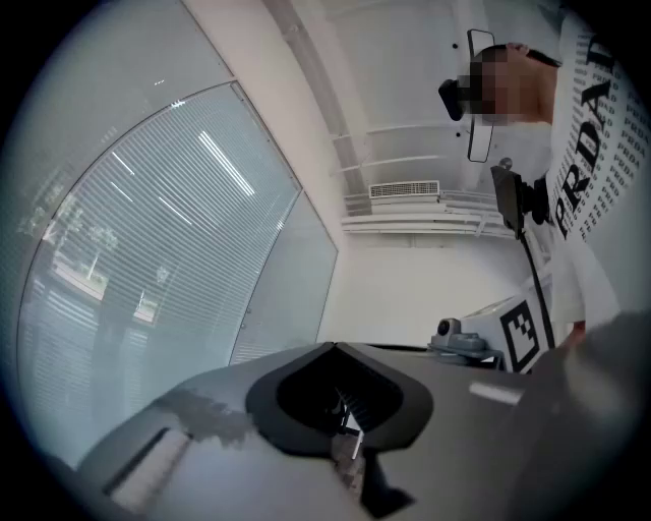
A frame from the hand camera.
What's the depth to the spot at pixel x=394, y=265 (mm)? 2064
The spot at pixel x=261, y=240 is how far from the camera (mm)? 1003
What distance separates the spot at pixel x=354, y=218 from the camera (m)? 2.038
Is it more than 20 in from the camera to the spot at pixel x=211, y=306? yes
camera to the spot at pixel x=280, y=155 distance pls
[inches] 41.4
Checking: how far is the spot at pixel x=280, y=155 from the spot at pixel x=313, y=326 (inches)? 67.6
